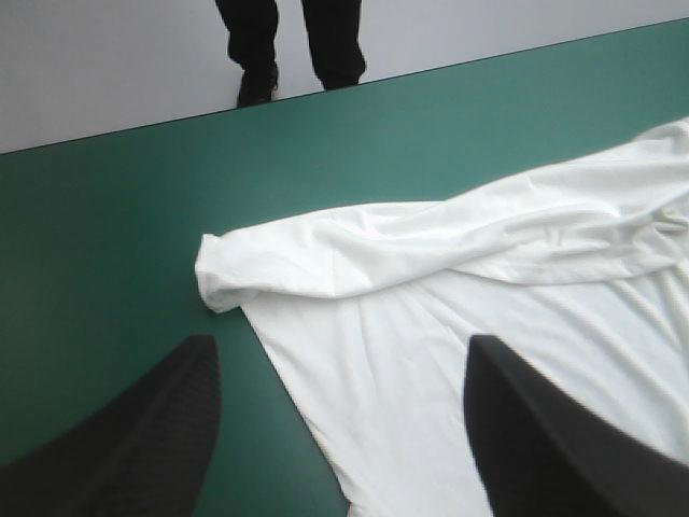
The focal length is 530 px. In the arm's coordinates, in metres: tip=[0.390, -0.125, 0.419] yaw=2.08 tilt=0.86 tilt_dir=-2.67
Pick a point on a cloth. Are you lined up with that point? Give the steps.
Cloth: pixel (558, 259)
Going straight down, the gripper lands at: (327, 480)
Gap right in the image: about 0.218 m
Gap up in the image: about 0.183 m
Image right, in the arm's axes = (cos(yaw), sin(yaw)) = (cos(2.08), sin(2.08)) = (-0.487, 0.873)
Image up, in the arm's axes = (-sin(yaw), cos(yaw)) = (-0.873, -0.487)
Move = gap right * image right + gap up * image up = 0.218 * (-0.487, 0.873) + 0.183 * (-0.873, -0.487) = (-0.266, 0.101) m
Goal = tip + move = (0.390, -0.125) + (-0.266, 0.101) = (0.124, -0.024) m
Length of the move = sqrt((-0.266)^2 + 0.101^2) = 0.285 m
Lined up (within 0.02 m)? 0.285 >= 0.02, so no
